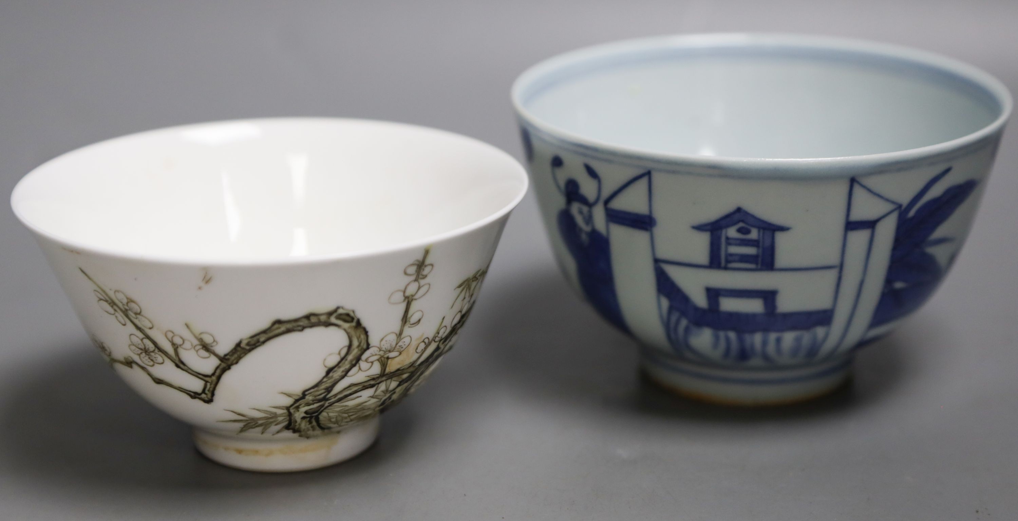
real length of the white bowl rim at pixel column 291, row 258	105 mm.
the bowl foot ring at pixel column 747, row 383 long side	49 mm.
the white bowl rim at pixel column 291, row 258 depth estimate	359 mm.
